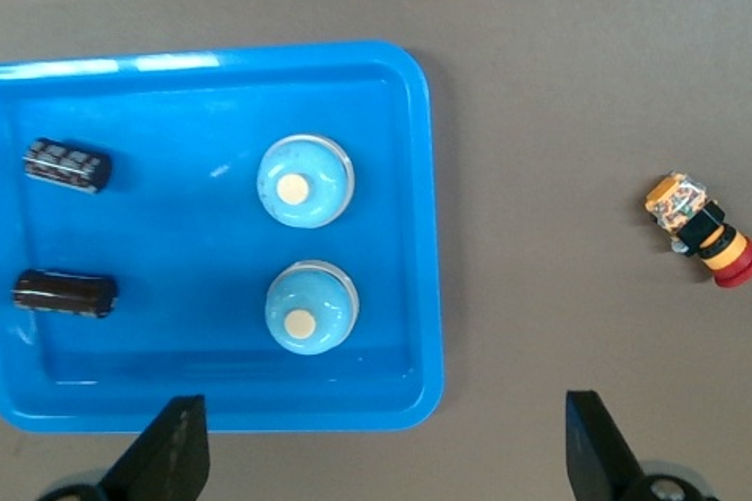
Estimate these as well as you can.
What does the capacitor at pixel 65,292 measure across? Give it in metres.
My estimate is 0.026 m.

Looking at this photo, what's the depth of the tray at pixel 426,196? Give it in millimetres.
The tray at pixel 426,196 sits about 394 mm away.

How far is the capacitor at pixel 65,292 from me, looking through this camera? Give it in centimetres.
It's roughly 42.4 cm from the lens.

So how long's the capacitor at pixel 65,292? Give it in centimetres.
6.8 cm.

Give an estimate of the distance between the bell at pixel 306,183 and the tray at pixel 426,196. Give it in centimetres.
Somewhere around 7.6 cm.

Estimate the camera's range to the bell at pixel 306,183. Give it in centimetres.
About 38.5 cm.

